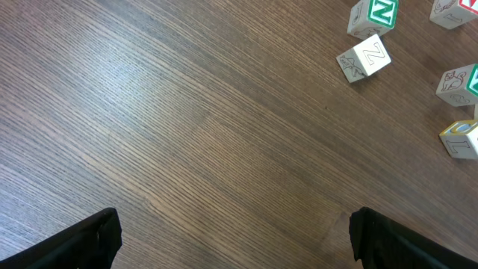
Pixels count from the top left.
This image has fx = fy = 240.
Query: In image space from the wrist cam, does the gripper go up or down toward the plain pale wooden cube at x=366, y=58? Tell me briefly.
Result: Go up to aim at the plain pale wooden cube at x=366, y=58.
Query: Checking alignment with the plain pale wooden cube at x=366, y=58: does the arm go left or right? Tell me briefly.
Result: From what I can see, right.
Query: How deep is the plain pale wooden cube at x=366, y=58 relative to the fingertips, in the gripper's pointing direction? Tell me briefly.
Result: Close to 16.2cm.
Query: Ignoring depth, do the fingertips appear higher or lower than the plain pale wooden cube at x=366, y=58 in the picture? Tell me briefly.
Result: In the picture, the fingertips appear lower than the plain pale wooden cube at x=366, y=58.
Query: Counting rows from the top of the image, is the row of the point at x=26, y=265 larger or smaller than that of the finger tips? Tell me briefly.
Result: The row number is larger for the point at x=26, y=265.
